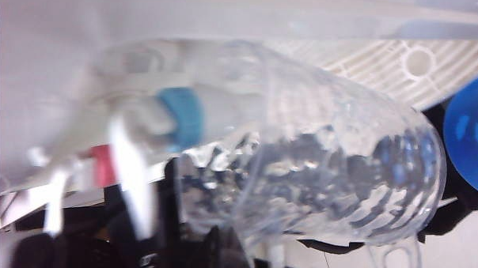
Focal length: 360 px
> I need to line up with the red-banded tap at pixel (103, 166). How far sideways? Give it in mm.
Left: 78 mm.
> How far must I push the gripper forward so the fingertips line up with the red-banded tap at pixel (103, 166)? Give it in mm.
88 mm.
